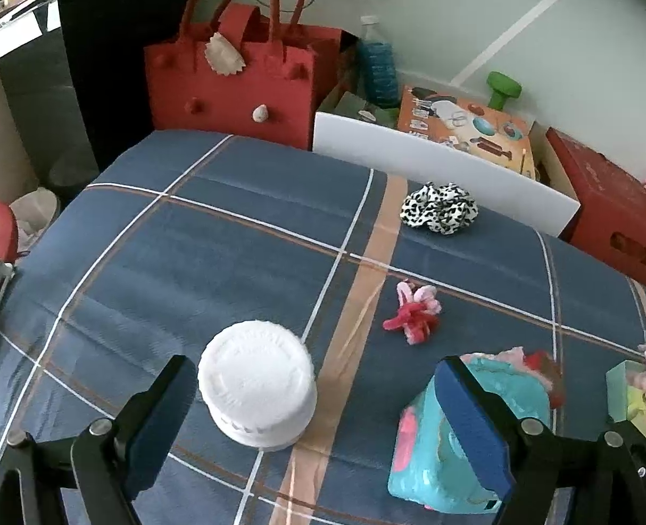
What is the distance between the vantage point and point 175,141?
40.1cm

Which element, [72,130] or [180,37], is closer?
[180,37]

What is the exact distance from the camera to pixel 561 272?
0.324 meters

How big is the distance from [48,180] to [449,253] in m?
0.849

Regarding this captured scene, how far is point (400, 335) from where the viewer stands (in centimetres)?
25.5

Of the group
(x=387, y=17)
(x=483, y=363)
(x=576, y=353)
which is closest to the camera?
(x=483, y=363)

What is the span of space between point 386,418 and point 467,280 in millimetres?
159

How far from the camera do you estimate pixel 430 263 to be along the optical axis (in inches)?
12.06

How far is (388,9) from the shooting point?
49.7 cm

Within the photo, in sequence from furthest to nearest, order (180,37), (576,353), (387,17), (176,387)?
(387,17) > (180,37) > (576,353) > (176,387)

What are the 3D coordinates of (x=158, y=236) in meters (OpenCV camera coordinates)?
(-0.156, -0.025, 0.283)

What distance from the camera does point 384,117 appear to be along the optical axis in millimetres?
466

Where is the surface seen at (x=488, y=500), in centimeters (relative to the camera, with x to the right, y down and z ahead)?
(8.1, 11.4, 11.2)

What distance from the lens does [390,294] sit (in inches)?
10.97

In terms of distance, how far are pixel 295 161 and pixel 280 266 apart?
0.167 m

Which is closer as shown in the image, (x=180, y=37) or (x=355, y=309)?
(x=355, y=309)

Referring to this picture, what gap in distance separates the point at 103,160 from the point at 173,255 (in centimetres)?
34.1

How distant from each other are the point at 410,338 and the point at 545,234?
285 millimetres

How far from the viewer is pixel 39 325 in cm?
20.6

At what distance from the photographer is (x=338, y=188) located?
0.362 m

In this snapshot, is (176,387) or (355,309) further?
(355,309)

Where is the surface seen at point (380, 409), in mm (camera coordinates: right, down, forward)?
(42, 106, 217)

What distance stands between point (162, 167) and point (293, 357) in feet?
1.066
